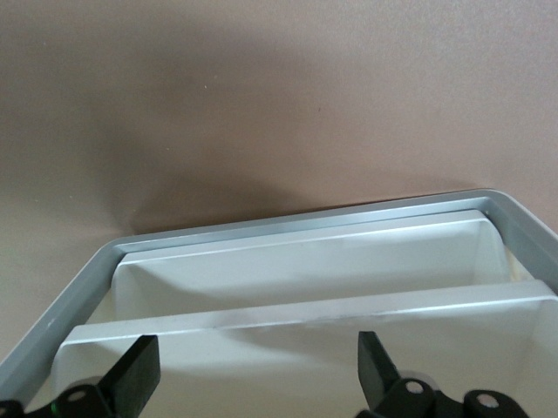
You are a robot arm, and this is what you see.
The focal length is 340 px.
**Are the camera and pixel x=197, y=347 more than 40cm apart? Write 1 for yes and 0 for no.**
0

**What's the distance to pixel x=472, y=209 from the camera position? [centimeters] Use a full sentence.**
The camera is separated from pixel x=472, y=209 by 21.3cm.

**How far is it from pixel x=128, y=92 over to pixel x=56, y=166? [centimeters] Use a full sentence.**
The distance from pixel x=128, y=92 to pixel x=56, y=166 is 8.3cm.

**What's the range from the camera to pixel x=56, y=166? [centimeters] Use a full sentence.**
Relative to the camera, pixel x=56, y=166 sits at a depth of 23.5cm.

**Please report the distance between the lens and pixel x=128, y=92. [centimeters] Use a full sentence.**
In this image, the depth of pixel x=128, y=92 is roughly 20.4cm.

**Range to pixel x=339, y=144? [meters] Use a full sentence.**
Relative to the camera, pixel x=339, y=144 sits at a depth of 0.212m.

